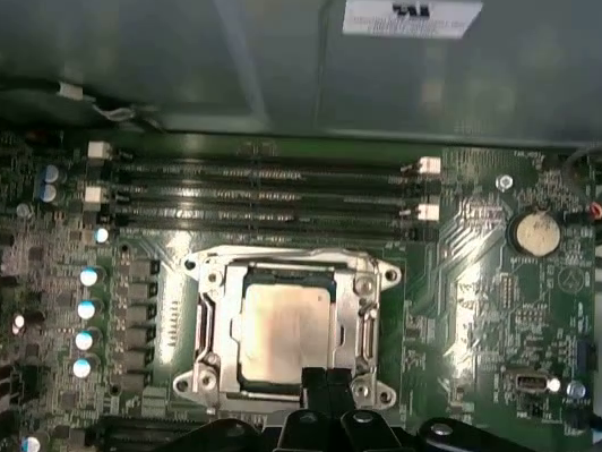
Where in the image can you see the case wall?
(278, 52)

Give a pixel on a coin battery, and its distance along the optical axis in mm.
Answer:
(534, 233), 205 mm

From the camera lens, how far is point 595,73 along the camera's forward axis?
0.12 m

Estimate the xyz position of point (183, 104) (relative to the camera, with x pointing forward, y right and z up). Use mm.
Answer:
(187, -49, 51)

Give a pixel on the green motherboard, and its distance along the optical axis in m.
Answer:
(481, 314), 0.210 m

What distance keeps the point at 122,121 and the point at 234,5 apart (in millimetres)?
123

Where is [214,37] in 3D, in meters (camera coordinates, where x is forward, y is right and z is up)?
(0.121, -0.024, 0.051)

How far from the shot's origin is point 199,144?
0.21 m

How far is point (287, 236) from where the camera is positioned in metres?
0.21

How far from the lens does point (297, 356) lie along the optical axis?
201 millimetres

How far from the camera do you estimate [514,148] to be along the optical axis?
21.3 cm

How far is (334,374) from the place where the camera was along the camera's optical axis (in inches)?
5.88

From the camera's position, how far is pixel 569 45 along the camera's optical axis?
0.11 m

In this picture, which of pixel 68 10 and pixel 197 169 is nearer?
pixel 68 10

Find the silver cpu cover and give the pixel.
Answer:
(212,330)

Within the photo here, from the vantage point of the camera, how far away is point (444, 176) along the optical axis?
21.3 cm

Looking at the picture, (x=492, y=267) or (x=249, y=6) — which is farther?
(x=492, y=267)

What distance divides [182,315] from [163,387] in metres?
0.04

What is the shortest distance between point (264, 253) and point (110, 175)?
0.256 feet
